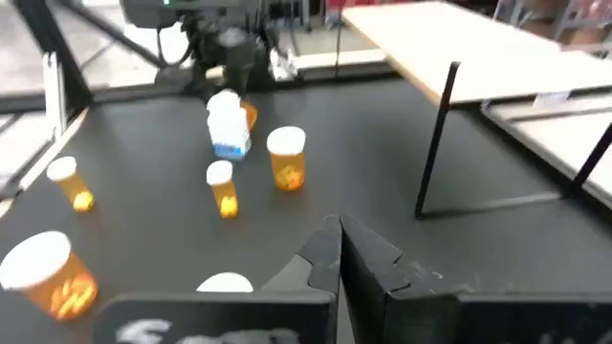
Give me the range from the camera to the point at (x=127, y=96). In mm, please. about 624 mm
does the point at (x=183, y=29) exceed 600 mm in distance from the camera no
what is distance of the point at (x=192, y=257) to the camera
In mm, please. about 328 mm
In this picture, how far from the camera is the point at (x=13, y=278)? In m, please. about 0.238 m
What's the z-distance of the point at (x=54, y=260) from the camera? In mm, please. about 253 mm
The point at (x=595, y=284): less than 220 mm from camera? no
